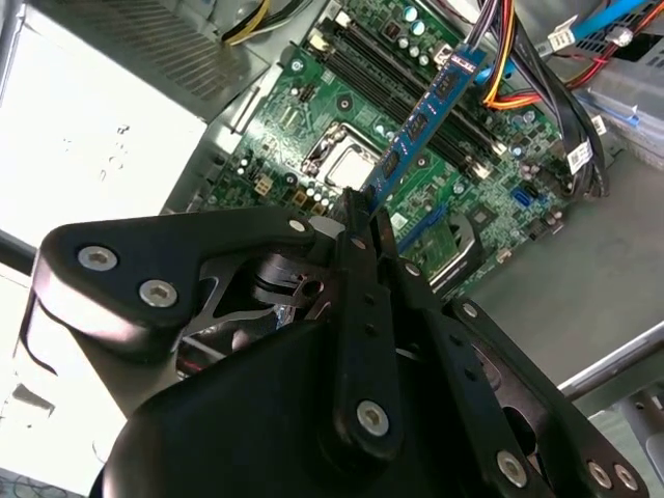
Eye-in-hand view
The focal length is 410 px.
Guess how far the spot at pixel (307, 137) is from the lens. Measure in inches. It's about 12.5 inches away.
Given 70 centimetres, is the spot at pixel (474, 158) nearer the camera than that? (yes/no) Yes
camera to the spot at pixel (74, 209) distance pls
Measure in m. Somewhere near 0.199 metres.
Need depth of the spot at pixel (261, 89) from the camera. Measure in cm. Roughly 30.7 centimetres.
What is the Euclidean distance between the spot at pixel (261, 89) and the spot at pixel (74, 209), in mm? Somewhere around 164 millimetres.
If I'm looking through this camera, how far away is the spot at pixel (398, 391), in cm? Maybe 7.4 centimetres.
